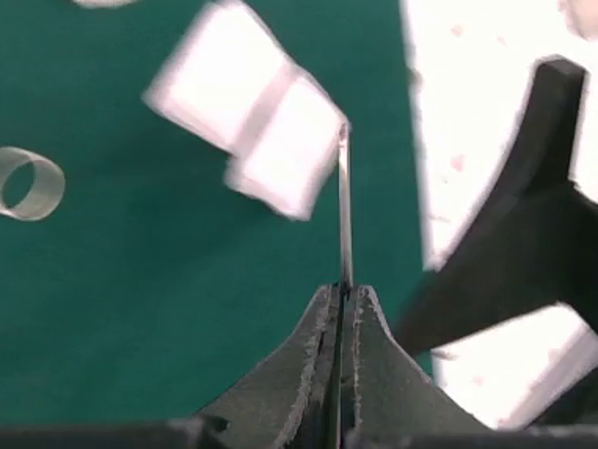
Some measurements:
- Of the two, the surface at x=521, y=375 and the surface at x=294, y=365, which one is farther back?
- the surface at x=521, y=375
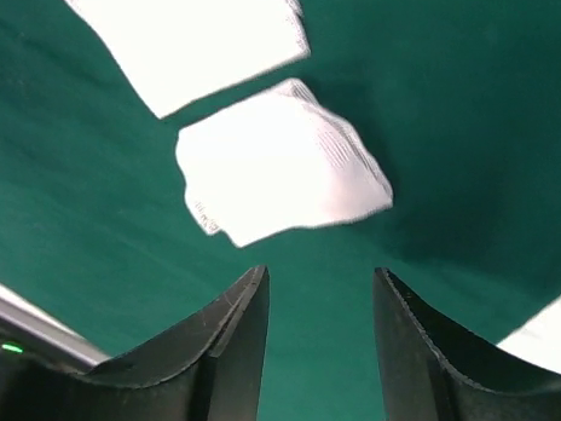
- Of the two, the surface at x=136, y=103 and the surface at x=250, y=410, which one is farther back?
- the surface at x=136, y=103
